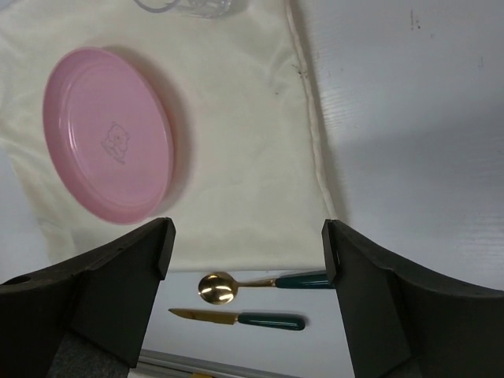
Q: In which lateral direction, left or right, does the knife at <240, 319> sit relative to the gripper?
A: left
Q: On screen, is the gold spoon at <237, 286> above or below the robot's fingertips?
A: Below
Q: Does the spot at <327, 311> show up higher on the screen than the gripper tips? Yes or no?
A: No
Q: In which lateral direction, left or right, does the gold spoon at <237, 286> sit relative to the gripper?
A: left
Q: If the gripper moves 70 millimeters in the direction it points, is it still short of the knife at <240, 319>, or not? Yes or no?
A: No
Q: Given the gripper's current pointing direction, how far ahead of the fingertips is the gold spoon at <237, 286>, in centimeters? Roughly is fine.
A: 6
